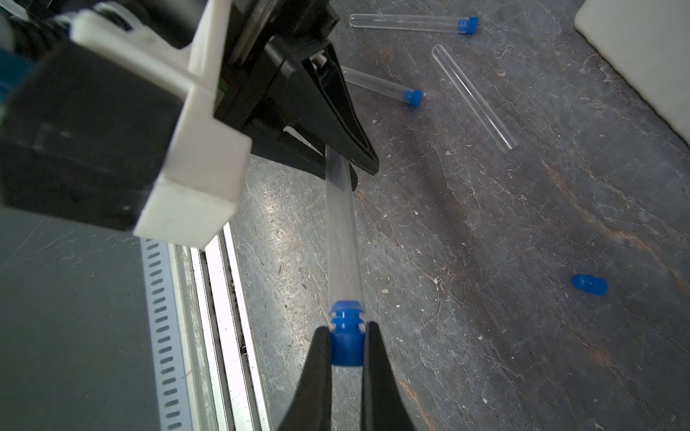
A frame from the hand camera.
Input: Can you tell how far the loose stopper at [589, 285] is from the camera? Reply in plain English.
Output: Around 228 mm.
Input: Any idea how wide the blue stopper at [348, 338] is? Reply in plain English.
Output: 12 mm or so.
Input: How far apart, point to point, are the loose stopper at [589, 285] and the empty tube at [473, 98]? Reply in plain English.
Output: Somewhere around 214 mm.
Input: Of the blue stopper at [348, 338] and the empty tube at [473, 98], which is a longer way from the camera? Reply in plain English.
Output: Probably the empty tube.
